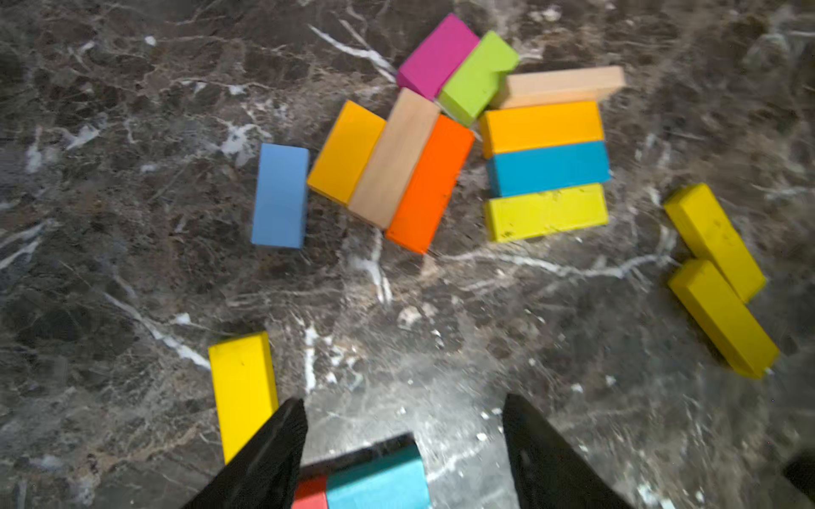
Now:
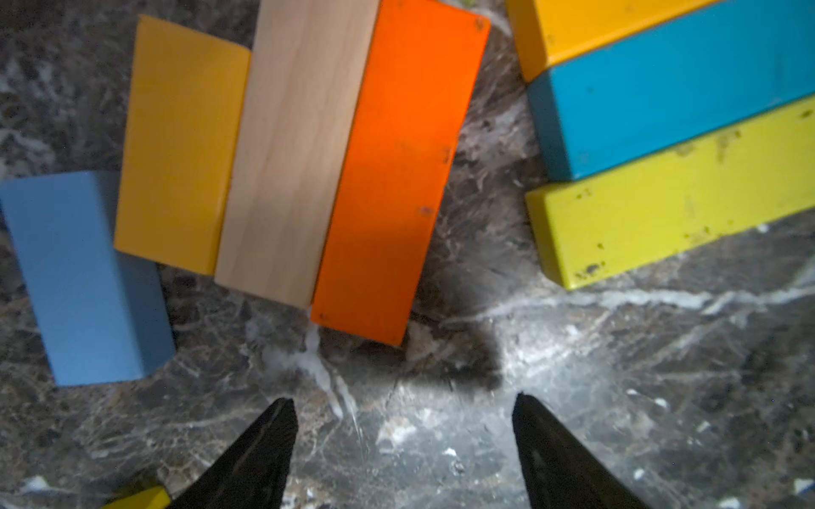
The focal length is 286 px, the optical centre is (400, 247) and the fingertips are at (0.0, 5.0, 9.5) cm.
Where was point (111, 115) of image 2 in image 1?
[307, 130]
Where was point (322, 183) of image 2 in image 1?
[404, 176]
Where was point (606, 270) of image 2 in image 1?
[514, 236]
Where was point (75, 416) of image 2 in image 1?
[227, 277]
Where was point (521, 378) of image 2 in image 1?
[476, 294]
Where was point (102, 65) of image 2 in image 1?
[310, 110]
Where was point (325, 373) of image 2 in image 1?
[378, 274]
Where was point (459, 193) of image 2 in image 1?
[455, 198]
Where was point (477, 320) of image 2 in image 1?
[457, 259]
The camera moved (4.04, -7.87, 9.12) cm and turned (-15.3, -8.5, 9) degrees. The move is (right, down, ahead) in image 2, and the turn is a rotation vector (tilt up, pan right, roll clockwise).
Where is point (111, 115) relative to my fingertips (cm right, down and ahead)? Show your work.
Match in image 1: (307, 130)
Lens distortion: small
With the camera's turn undone = (307, 130) rotated by (15.3, 8.5, -9) degrees = (317, 51)
Disparity in x = 317 - 111 = 206 px
Pixels from centre = 317 - 400 = -83 px
Depth = (focal length · move right - pixels from centre · move ahead) / disparity = (286 · 4.04 - (-83) · 9.12) / 206 = (1155.44 - (-756.96)) / 206 = 1912.4 / 206 = 9.3 cm
Right of the camera ≈ -9.4 cm
Down from the camera ≈ -4.0 cm
From the fingertips = (right, down, depth) - fingertips = (-9.4, -4.0, 9.3) - (0.0, 5.0, 9.5) = (-9.4, -9.0, -0.2) cm
Between the fingers? no
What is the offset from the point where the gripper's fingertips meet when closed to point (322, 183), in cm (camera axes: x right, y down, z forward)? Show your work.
Match in image 1: (404, 176)
Lens distortion: small
With the camera's turn undone = (404, 176) rotated by (15.3, 8.5, -9) degrees = (431, 82)
Disparity in x = 431 - 322 = 109 px
Pixels from centre = 431 - 400 = 31 px
Depth = (focal length · move right - pixels from centre · move ahead) / disparity = (286 · 4.04 - 31 · 9.12) / 109 = (1155.44 - 282.72) / 109 = 872.72 / 109 = 8.0 cm
Right of the camera = (x - centre x) · depth / focal length = (322 - 400) · 8.0 / 286 = -2.2 cm
Down from the camera = (y - centre y) · depth / focal length = (183 - 247) · 8.0 / 286 = -1.8 cm
From the fingertips = (right, down, depth) - fingertips = (-2.2, -1.8, 8.0) - (0.0, 5.0, 9.5) = (-2.2, -6.8, -1.5) cm
Between the fingers? no
